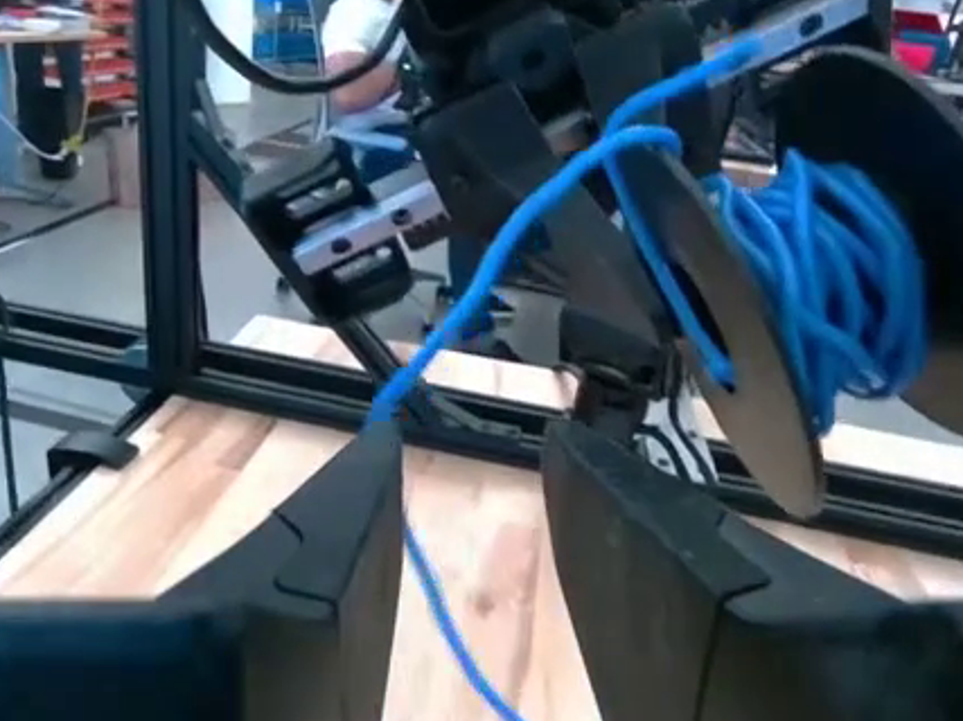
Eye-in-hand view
Relative to the end effector, the black spool at (862, 116) falls on the right.
Along where the gripper points, the separation between its tips and the black spool at (862, 116) is 0.4 inches.
In image space, the end effector points at the black spool at (862, 116) after moving up.
